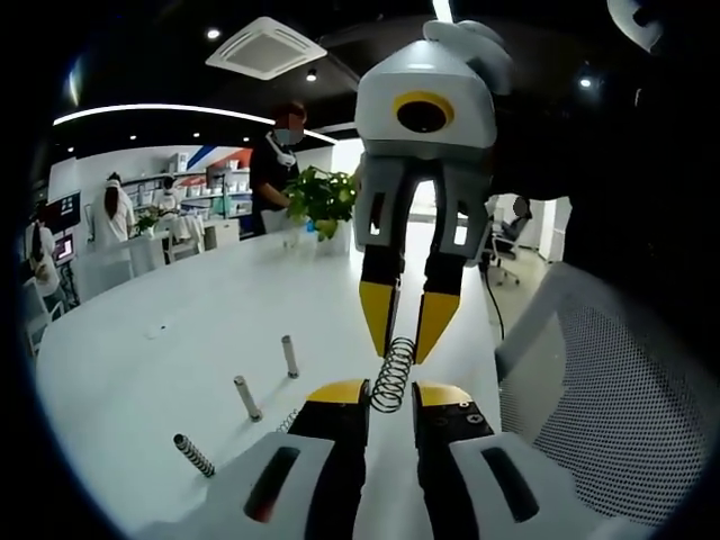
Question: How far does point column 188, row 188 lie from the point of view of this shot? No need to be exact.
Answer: approx. 275 cm

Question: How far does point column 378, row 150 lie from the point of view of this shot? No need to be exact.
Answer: approx. 13 cm

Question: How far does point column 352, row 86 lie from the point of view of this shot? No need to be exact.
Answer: approx. 274 cm

